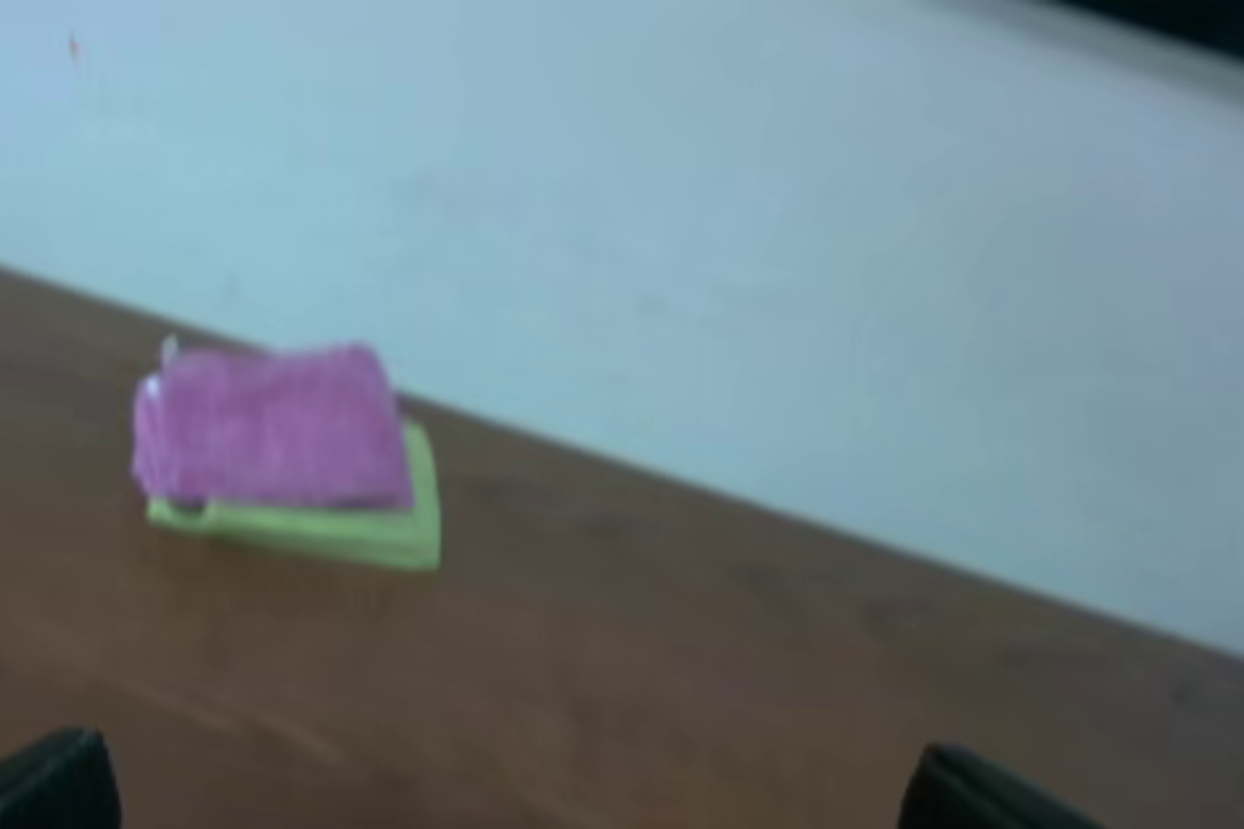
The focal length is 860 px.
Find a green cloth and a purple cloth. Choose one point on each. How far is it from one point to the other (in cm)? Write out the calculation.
Green cloth: at (371, 537), depth: about 49.9 cm
Purple cloth: at (265, 431), depth: about 50.8 cm
Offset in the image plane: about 8.9 cm
Depth offset = 50.8 - 49.9 = 0.9 cm
Straight-line distance = sqrt(offset in the image plane^2 + depth offset^2) = sqrt(8.9^2 + 0.9^2) = 8.9 cm
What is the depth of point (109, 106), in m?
0.647
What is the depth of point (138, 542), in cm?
47.4
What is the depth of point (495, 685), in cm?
45.6
